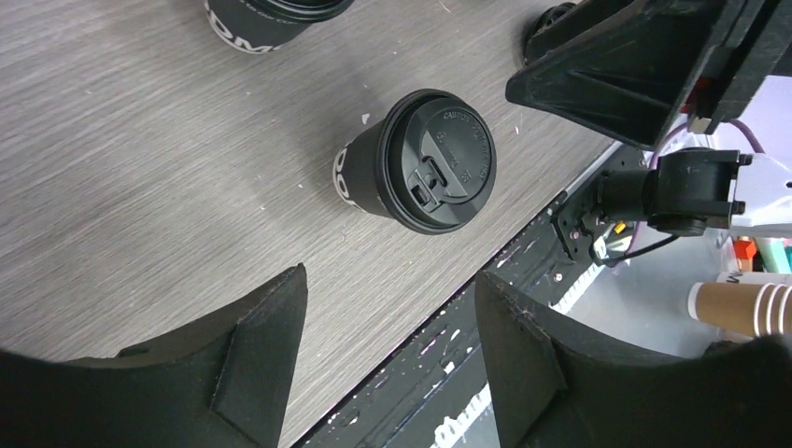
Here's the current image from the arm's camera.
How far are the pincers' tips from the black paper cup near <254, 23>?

About 179 mm

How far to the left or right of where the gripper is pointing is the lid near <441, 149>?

30 mm right

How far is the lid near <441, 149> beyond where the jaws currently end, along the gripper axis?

About 113 mm

